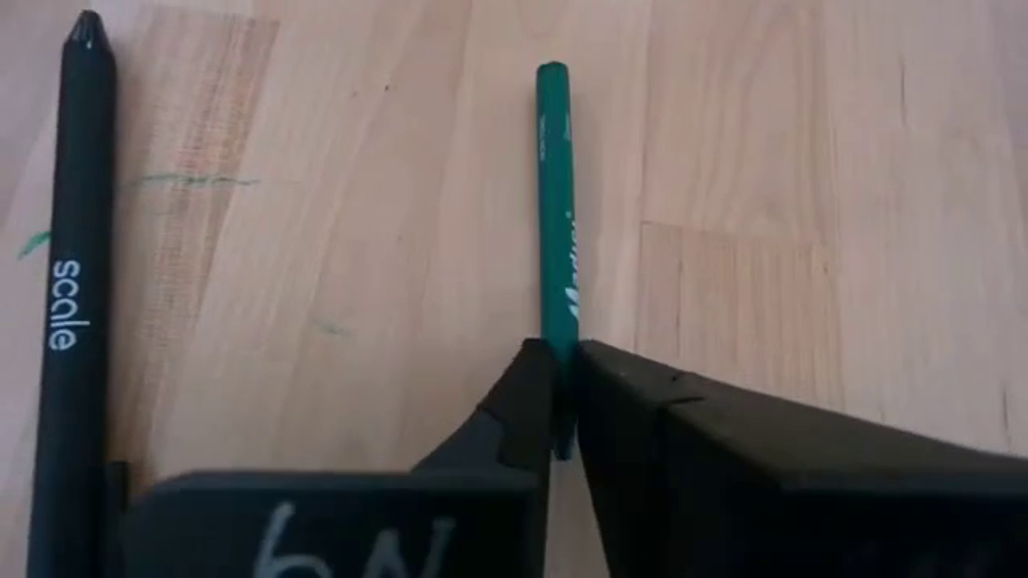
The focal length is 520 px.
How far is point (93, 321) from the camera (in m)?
0.105
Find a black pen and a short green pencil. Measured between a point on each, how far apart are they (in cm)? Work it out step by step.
Black pen: at (73, 321), depth ≈ 10.2 cm
Short green pencil: at (556, 191), depth ≈ 11.6 cm
Gap in the image plane ≈ 10.1 cm
Depth gap = 11.6 − 10.2 = 1.4 cm
Distance = √(gap in the image plane² + depth gap²) = √(10.1² + 1.4²) = 10.2 cm
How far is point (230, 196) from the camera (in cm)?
11.8
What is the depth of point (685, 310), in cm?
11.9
